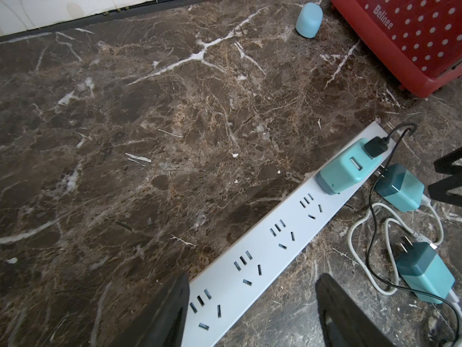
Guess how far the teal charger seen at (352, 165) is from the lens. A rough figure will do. Approx. 17 cm.
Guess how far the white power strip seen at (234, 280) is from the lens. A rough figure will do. Approx. 16 cm.
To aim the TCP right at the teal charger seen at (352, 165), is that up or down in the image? Up.
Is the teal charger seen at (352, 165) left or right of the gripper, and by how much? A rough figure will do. Right by 9 cm.
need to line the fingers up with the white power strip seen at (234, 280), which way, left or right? Left.
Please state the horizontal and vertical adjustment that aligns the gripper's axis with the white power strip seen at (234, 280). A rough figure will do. Left by 1 cm, then down by 6 cm.
